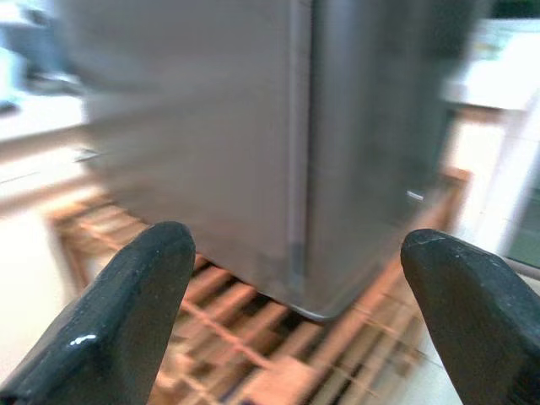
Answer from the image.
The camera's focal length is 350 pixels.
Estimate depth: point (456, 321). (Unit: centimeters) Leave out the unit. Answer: 7.6
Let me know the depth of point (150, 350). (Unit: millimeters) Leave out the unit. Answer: 73
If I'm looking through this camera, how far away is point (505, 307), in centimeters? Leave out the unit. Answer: 6.1
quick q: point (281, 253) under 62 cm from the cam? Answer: Yes.
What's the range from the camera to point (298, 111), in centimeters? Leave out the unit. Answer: 25.1
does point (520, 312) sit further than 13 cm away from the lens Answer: No.
